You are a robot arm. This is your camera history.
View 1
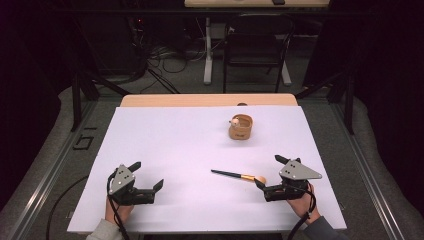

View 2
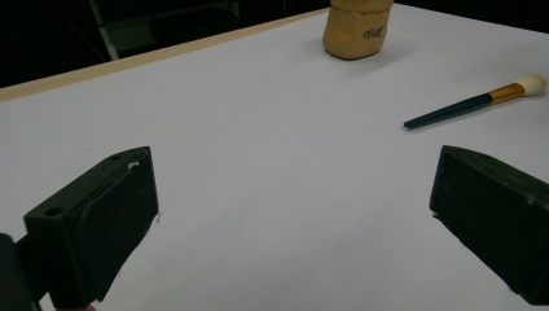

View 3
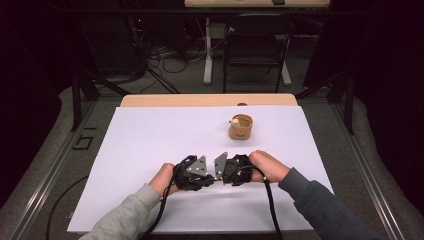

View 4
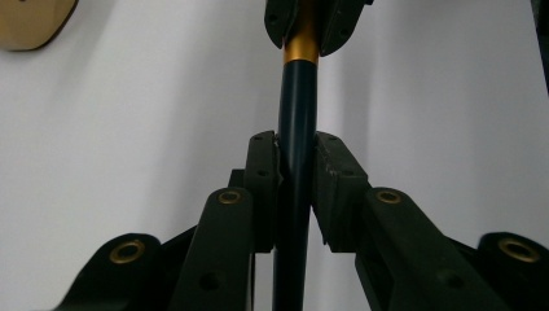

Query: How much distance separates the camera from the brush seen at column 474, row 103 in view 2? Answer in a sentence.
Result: From the lens, the brush seen at column 474, row 103 in view 2 is about 27 centimetres away.
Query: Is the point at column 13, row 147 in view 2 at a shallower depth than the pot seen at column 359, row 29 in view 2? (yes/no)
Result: Yes
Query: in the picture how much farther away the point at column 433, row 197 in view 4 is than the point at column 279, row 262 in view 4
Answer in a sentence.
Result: With the point at column 279, row 262 in view 4 set to zero depth, the point at column 433, row 197 in view 4 sits at 6 centimetres.
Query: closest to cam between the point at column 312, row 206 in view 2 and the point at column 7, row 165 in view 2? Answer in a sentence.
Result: Of the point at column 7, row 165 in view 2 and the point at column 312, row 206 in view 2, the one nearer the lens is the point at column 312, row 206 in view 2.
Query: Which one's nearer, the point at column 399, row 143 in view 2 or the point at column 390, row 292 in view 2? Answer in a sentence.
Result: Of the point at column 399, row 143 in view 2 and the point at column 390, row 292 in view 2, the one in front from the camera's view is the point at column 390, row 292 in view 2.
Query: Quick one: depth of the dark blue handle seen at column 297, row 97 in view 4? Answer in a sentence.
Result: Seen from the camera, the dark blue handle seen at column 297, row 97 in view 4 lies at a depth of 9 centimetres.
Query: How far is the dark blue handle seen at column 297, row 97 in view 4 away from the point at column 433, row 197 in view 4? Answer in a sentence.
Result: Measured in 3D, the distance from the dark blue handle seen at column 297, row 97 in view 4 to the point at column 433, row 197 in view 4 is 10 centimetres.
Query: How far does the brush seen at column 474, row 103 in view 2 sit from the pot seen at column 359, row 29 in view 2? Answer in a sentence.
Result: The vector from the pot seen at column 359, row 29 in view 2 to the brush seen at column 474, row 103 in view 2 has a length of 16 centimetres.
